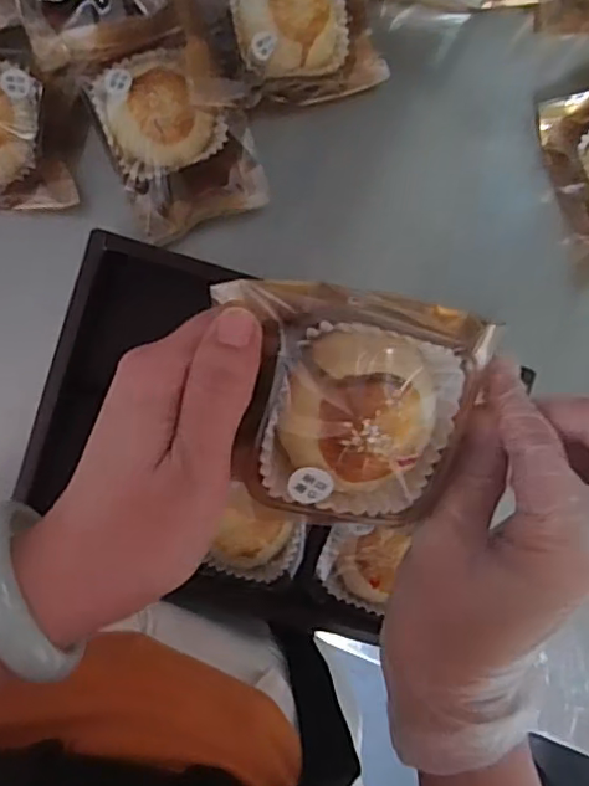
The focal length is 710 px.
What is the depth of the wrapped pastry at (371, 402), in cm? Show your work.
Edges: (211, 287), (417, 518)
True size ≈ 10.3 cm
Size in the image = √((417 - 211)² + (518 - 287)²) = 310 px
Depth = focal length × true size / size in the image = 710 × 10.3 / 310 = 23.6 cm
